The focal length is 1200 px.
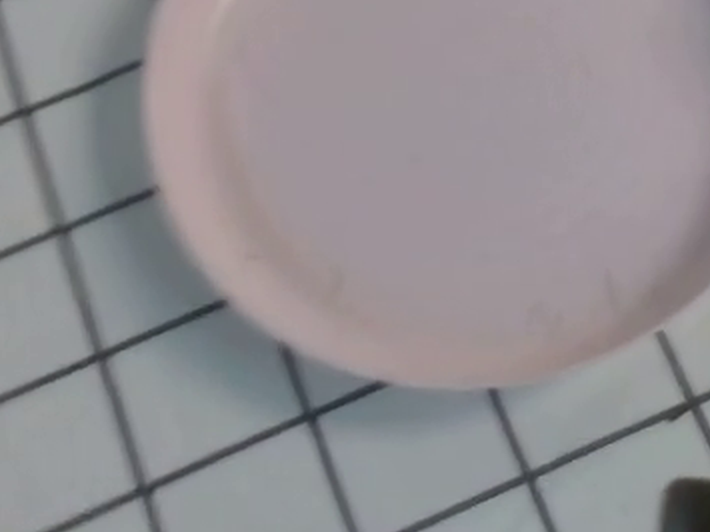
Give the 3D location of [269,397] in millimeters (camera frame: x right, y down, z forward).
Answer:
(-24, 37, 339)

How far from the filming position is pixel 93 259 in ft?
1.182

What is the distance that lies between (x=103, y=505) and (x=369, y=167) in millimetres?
121

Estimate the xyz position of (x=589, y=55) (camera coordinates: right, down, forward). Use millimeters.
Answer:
(69, -62, 356)

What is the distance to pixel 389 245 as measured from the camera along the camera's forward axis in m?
0.346

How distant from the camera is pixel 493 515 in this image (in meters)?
0.319

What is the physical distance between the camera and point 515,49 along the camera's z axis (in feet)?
1.181

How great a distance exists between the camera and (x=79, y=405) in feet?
1.136

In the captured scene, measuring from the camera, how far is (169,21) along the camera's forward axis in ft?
1.185

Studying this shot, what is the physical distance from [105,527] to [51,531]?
0.59 inches

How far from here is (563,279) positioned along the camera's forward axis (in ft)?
1.097

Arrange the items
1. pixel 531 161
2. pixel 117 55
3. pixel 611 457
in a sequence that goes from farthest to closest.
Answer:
pixel 117 55, pixel 531 161, pixel 611 457

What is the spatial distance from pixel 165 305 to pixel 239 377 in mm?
31

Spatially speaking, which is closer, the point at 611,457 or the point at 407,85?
the point at 611,457

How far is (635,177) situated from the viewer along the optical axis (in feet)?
1.120

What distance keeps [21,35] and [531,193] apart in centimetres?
16.7

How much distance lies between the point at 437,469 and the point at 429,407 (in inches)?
0.68

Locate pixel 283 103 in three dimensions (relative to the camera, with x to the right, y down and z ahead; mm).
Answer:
(-21, -49, 365)

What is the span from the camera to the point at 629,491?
1.037 ft

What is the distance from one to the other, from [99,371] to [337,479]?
7.6 cm

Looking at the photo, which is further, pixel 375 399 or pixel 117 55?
pixel 117 55

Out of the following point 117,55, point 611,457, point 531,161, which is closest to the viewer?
point 611,457
